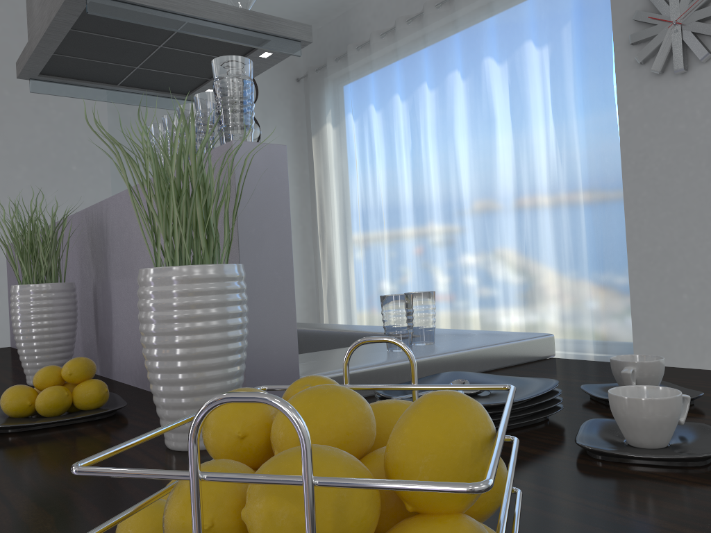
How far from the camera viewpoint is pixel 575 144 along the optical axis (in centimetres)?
381

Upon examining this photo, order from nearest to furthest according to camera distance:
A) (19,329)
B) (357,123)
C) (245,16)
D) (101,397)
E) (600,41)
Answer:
(101,397)
(19,329)
(245,16)
(600,41)
(357,123)

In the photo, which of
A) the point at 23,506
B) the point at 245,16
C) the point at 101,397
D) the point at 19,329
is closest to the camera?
the point at 23,506

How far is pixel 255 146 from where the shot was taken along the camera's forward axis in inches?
39.3

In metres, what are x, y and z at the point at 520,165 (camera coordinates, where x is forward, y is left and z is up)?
(4.08, -1.09, 0.67)

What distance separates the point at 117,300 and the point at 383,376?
0.71 meters

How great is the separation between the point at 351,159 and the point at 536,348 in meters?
4.33

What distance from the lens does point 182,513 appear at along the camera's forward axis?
0.92 feet

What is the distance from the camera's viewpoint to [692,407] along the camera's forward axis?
0.90 metres

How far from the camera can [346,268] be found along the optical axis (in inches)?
221

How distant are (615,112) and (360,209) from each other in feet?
7.75

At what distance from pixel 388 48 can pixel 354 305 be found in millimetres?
2233

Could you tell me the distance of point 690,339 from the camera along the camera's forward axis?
10.5ft

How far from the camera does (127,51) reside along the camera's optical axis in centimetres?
250

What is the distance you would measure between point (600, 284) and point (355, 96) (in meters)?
2.78

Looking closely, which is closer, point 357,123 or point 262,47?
point 262,47

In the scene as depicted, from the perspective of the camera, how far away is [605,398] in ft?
3.01

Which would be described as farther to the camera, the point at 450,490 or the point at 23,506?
the point at 23,506

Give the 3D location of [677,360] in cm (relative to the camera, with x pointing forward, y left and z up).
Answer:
(326, -170, -50)

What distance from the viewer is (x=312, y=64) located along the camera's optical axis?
20.0 ft

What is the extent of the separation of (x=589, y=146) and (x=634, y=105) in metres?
0.35

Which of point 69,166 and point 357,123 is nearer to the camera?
point 69,166

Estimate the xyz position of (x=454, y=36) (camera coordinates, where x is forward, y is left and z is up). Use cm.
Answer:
(455, -73, 170)
